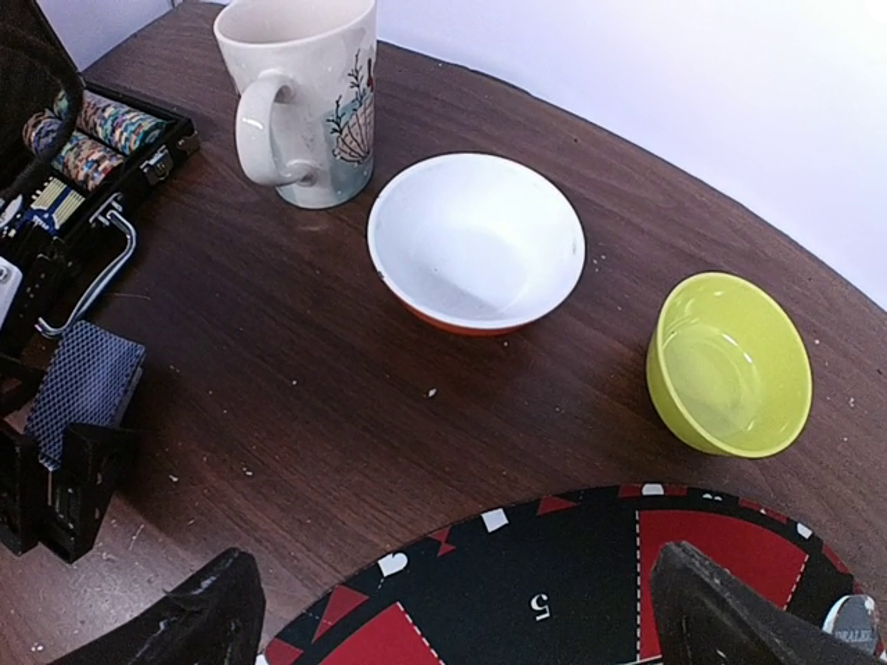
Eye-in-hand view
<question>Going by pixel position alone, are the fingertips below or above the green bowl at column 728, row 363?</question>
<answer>below</answer>
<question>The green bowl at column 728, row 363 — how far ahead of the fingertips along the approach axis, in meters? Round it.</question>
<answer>0.18</answer>
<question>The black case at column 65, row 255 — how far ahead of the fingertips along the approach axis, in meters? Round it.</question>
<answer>0.20</answer>
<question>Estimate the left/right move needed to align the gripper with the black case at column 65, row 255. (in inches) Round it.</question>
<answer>left: 11</answer>
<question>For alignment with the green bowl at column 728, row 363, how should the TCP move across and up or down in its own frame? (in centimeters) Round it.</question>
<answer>right: 18, then down: 4</answer>
